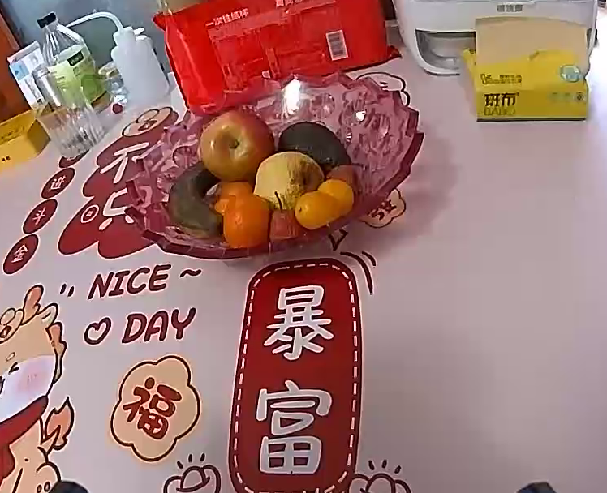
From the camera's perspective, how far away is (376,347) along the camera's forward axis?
36.1 cm

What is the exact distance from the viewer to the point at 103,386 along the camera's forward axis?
0.39m

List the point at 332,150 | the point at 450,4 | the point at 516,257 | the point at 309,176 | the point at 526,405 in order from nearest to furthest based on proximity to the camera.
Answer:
the point at 526,405, the point at 516,257, the point at 309,176, the point at 332,150, the point at 450,4

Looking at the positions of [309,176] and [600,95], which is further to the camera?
[600,95]

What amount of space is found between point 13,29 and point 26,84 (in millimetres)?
121

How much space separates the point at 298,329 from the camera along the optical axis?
38.7 centimetres

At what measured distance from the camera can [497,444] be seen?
0.950 ft

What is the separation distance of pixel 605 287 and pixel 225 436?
0.32m

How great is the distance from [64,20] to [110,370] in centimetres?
68.4

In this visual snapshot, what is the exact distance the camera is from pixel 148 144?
2.139 ft

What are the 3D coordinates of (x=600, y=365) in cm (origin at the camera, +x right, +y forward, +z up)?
(21.7, 30.8, -7.7)

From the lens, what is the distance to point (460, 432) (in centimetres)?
30.2

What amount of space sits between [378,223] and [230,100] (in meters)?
0.23

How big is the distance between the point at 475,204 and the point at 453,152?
8.2 cm

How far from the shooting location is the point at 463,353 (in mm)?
341

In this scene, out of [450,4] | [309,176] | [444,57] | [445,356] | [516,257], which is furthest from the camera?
[444,57]

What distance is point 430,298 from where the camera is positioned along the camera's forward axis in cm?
38.0

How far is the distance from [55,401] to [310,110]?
0.39 meters

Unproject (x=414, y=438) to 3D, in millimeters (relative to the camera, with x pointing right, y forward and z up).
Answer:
(75, 306, -126)

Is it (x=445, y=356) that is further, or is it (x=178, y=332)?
(x=178, y=332)

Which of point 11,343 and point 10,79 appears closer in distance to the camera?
point 11,343

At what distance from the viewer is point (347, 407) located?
1.092 feet

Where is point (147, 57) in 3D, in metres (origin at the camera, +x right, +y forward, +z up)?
(-0.235, 0.702, 0.300)
